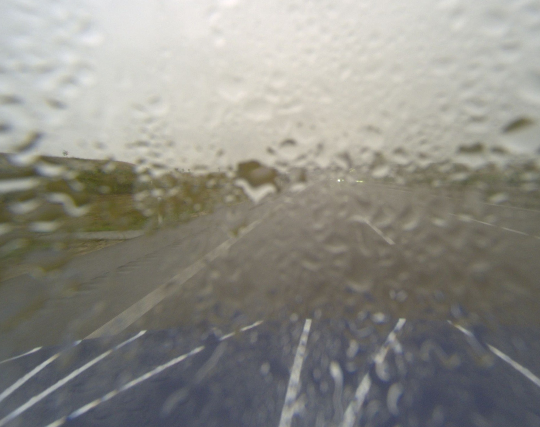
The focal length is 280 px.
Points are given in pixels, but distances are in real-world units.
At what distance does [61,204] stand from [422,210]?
23.7 metres

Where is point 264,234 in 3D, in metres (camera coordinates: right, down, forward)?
(-0.09, 0.60, 8.66)

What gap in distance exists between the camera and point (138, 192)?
33.1m

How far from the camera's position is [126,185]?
3267 cm

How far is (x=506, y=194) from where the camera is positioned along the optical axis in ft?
43.0

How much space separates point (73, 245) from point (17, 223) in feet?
22.1

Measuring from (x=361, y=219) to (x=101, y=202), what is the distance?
66.4ft

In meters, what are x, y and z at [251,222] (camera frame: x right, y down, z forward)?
(-0.60, 0.32, 11.00)

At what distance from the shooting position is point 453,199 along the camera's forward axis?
53.6 feet

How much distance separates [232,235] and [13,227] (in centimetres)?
942

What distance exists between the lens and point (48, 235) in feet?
34.7

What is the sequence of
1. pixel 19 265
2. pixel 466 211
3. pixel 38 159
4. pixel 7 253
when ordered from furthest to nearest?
pixel 38 159, pixel 466 211, pixel 7 253, pixel 19 265

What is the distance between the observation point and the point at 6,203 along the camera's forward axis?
2294 cm

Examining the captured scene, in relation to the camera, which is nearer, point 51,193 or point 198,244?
point 198,244

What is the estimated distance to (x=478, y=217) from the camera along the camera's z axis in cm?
974

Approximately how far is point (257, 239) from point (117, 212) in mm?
11012

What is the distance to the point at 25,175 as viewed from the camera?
2669cm

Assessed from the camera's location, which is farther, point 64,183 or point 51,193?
point 64,183

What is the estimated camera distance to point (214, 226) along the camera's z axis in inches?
416

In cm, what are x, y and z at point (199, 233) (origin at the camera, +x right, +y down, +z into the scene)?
(-210, 59, 926)

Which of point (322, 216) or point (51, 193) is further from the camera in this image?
point (51, 193)

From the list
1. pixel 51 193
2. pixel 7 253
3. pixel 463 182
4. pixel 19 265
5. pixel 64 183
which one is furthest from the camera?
pixel 64 183

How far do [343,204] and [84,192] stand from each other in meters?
24.6
